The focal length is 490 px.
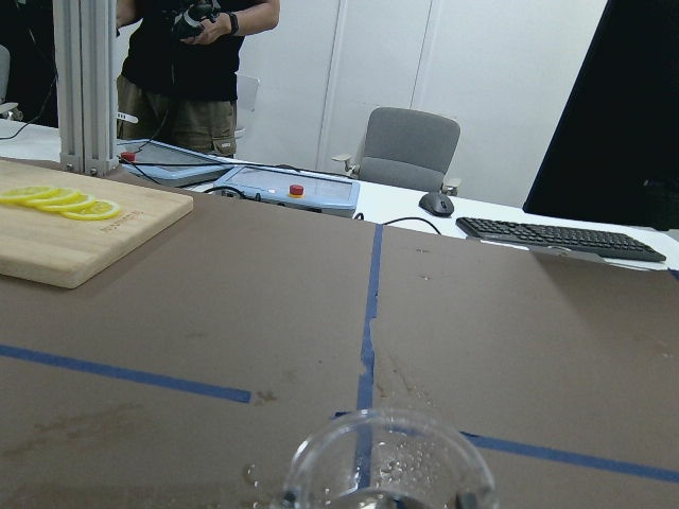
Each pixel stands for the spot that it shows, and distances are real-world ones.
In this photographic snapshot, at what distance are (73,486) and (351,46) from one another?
7.889ft

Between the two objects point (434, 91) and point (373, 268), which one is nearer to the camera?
point (373, 268)

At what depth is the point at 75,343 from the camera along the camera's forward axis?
327mm

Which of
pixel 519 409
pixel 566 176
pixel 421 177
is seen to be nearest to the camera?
pixel 519 409

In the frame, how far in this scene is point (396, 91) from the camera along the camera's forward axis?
2417mm

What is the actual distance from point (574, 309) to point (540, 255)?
16.2cm

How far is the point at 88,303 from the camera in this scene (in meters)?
0.375

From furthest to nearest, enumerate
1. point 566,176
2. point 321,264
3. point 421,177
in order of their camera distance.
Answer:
point 421,177 > point 566,176 > point 321,264

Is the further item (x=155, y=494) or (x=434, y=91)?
(x=434, y=91)

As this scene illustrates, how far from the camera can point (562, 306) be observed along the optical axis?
510mm

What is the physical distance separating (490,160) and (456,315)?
7.257 feet

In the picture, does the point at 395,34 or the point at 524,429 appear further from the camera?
the point at 395,34

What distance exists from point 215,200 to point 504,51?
2090 millimetres

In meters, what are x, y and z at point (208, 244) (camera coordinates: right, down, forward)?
(-0.139, -0.009, 0.514)

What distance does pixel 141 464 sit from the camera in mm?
246

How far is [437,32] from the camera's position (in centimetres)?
230.1

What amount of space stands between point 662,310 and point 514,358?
264mm

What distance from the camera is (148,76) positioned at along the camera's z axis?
1559mm

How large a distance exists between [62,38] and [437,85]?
204.5cm

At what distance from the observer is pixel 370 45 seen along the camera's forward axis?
7.704 feet

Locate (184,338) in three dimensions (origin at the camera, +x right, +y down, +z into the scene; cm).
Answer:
(-11.2, 6.2, 35.2)

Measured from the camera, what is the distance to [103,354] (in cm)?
32.1

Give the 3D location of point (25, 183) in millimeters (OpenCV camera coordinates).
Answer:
(-353, -77, 548)
